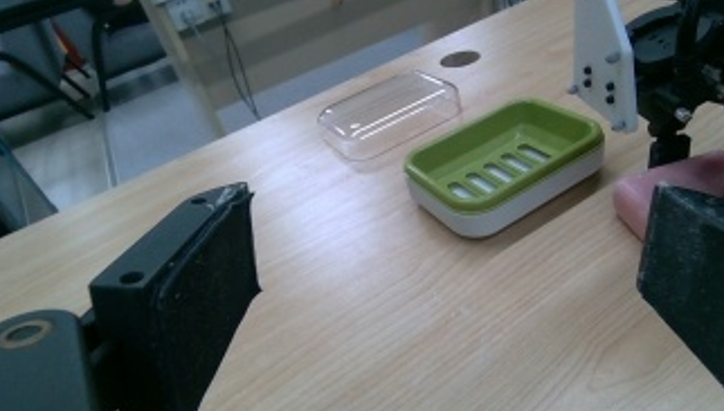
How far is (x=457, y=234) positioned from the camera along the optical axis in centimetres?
33.8

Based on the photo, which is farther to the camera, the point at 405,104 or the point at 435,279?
the point at 405,104

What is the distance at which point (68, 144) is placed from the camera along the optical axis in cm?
284.9

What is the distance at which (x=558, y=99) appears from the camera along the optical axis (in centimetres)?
44.3

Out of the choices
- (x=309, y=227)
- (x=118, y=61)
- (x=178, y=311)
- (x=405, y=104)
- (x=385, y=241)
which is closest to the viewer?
(x=178, y=311)

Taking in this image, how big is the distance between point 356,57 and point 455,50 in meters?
1.148

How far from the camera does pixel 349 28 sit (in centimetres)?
164.2

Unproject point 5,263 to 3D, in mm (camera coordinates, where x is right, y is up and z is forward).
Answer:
(-337, -55, 486)

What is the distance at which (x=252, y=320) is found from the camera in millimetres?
329

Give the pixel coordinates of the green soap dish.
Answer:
[549, 120]

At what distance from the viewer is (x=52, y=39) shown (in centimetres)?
292.4

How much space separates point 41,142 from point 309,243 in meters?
3.224

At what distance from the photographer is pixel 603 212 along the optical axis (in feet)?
1.030

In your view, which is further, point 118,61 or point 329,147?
point 118,61

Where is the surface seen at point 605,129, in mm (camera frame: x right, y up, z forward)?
(201, 63, 386)

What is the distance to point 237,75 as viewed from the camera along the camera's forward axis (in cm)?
159.1

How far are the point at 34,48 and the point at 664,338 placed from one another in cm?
338.0

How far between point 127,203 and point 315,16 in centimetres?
123.5
